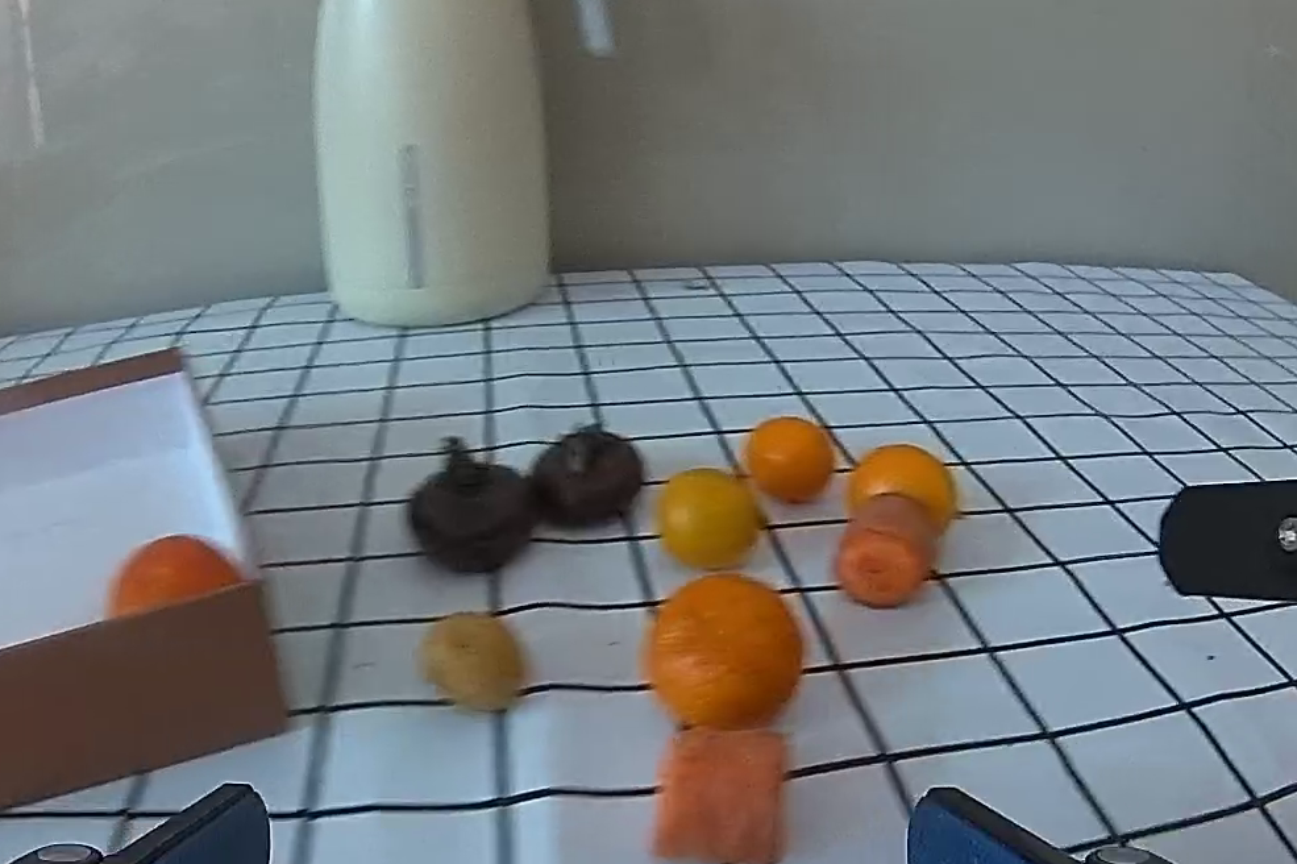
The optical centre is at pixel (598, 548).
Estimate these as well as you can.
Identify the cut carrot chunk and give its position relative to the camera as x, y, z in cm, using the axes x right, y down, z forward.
[2.6, 4.9, 19.8]

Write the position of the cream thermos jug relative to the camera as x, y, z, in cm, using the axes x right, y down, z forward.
[-8.2, -23.3, 47.1]

